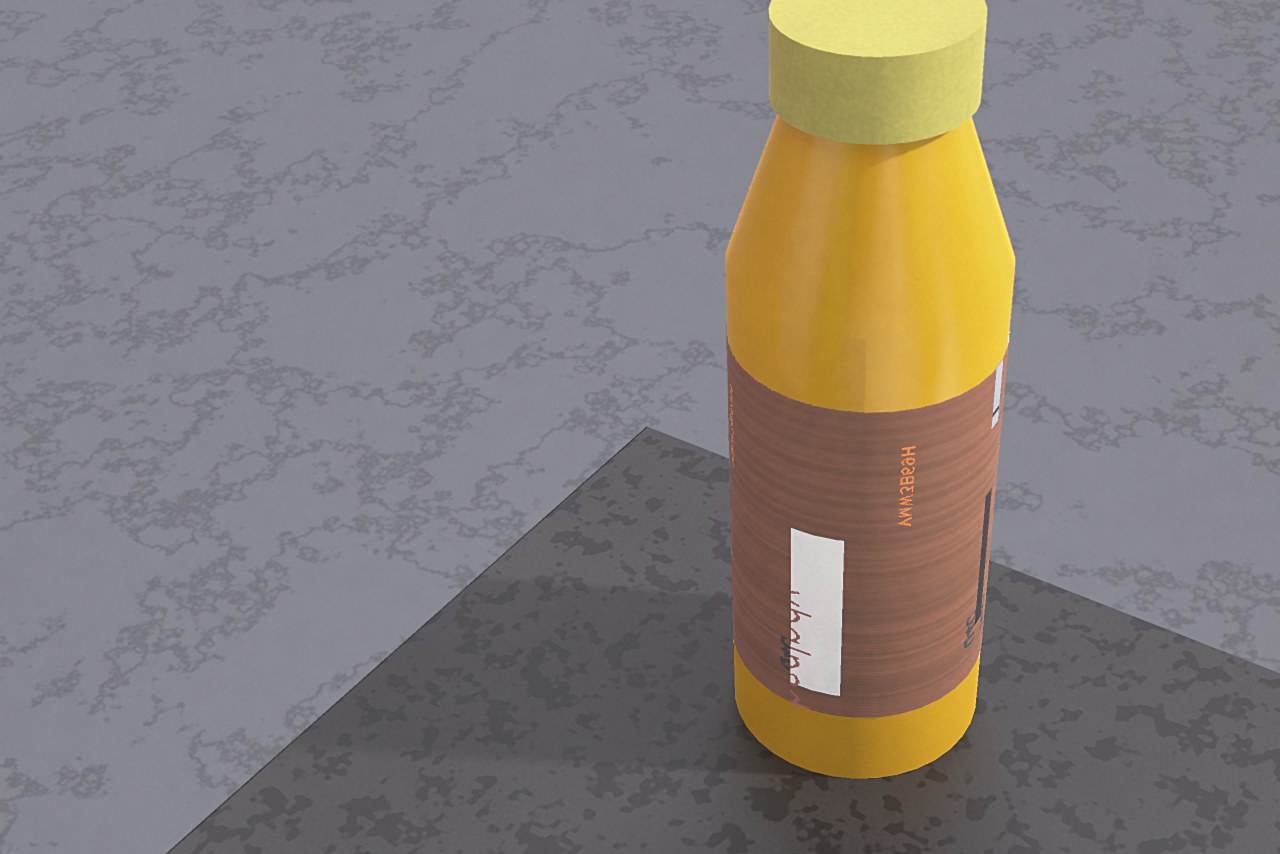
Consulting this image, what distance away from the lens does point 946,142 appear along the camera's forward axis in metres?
0.26

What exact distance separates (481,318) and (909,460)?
1.76 metres

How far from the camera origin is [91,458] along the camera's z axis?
1846 mm

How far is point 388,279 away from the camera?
6.859ft

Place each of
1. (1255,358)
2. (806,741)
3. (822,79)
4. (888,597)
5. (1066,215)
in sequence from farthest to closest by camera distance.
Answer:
1. (1066,215)
2. (1255,358)
3. (806,741)
4. (888,597)
5. (822,79)

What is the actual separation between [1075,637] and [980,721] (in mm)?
29

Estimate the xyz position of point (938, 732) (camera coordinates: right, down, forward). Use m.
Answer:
(0.051, 0.052, 0.315)

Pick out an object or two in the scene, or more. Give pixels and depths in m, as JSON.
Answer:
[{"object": "bottle", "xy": [866, 387], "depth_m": 0.266}]

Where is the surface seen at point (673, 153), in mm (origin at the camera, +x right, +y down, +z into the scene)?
(42, -342, 2296)

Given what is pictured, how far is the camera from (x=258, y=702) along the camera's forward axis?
1.56 meters

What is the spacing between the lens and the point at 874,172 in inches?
9.97

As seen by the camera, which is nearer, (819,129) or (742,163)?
(819,129)

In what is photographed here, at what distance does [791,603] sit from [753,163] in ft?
6.58

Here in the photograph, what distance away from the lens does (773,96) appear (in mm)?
258

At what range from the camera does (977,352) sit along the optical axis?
0.27 meters

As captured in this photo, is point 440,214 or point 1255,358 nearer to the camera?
point 1255,358

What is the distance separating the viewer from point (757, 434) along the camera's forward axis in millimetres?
282

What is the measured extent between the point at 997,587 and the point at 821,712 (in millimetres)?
61
